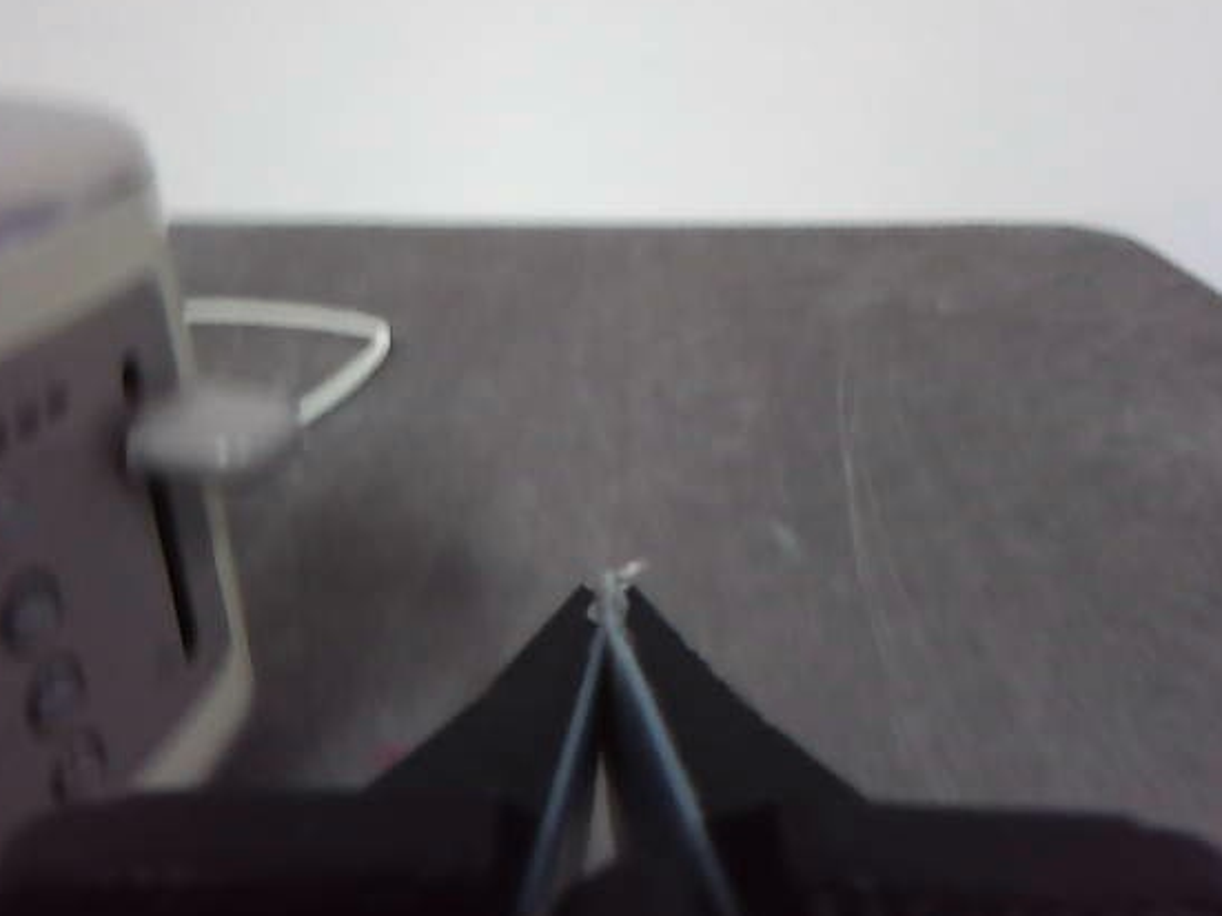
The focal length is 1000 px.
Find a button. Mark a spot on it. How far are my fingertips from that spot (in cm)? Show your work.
Where the fingertips would meet: at (622, 604), depth: about 13.4 cm
Button: at (32, 613), depth: about 18.6 cm
Ahead = object depth - fingertip depth = 18.6 - 13.4 = 5.2 cm
Right of the fingertips: about -10.9 cm
Down from the fingertips: about 1.1 cm
Straight-line distance = sqrt(ahead^2 + right^2 + down^2) = sqrt(5.2^2 + (-10.9)^2 + 1.1^2) = 12.1 cm
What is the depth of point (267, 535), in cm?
38.8
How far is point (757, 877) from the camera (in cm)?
6.3
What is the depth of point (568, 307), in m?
0.598
